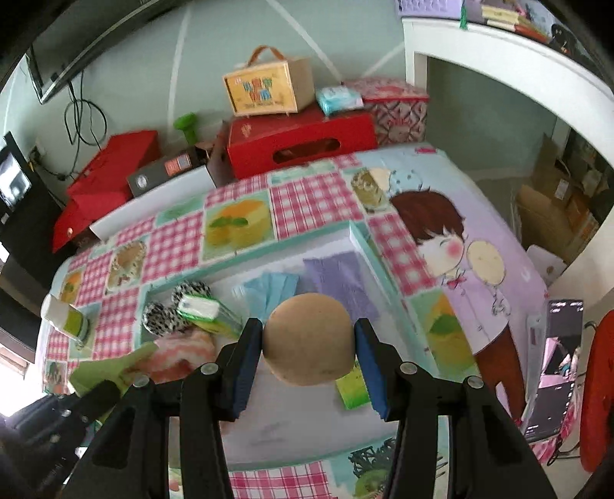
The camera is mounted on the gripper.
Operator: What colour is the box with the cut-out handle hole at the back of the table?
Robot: The box is red.
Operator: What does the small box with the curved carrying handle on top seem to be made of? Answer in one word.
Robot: Wood
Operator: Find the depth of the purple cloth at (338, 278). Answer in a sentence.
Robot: The distance between the camera and the purple cloth at (338, 278) comes out to 0.244 m.
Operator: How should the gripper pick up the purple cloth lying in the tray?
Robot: Pinch a raised fold and lift gently.
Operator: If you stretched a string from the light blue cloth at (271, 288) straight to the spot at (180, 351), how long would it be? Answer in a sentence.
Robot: The direct distance between the light blue cloth at (271, 288) and the spot at (180, 351) works out to 0.115 m.
